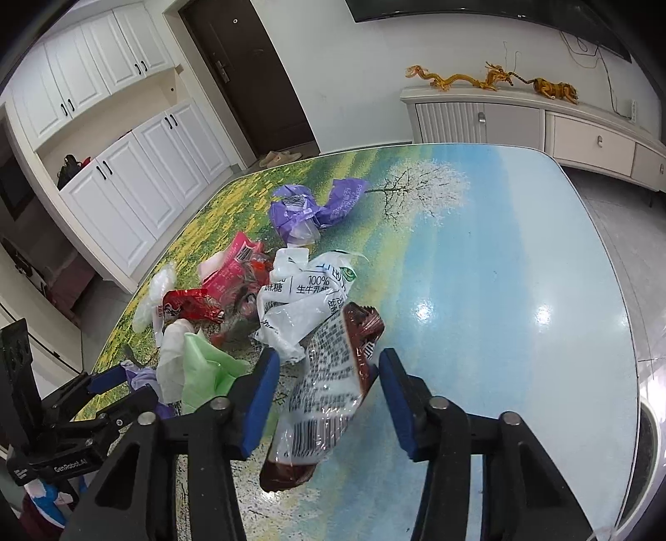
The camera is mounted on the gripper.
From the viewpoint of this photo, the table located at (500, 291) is 0.140 metres away.
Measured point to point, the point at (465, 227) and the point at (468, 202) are 0.038 metres apart.
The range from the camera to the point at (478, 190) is 0.207 metres.
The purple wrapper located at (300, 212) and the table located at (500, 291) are 0.170 metres apart.
